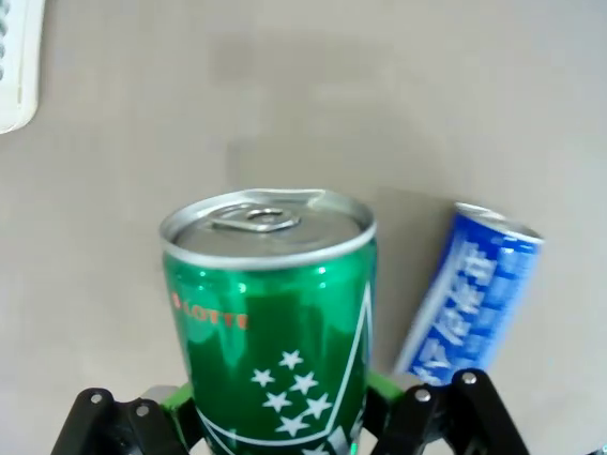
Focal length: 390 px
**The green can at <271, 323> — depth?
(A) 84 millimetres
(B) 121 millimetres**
(A) 84 millimetres

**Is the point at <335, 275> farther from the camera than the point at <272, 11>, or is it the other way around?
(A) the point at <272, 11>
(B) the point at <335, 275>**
(A) the point at <272, 11>

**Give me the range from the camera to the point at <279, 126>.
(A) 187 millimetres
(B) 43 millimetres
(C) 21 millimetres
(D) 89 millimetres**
(A) 187 millimetres

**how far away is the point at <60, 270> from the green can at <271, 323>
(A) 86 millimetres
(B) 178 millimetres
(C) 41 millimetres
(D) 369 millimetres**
(B) 178 millimetres

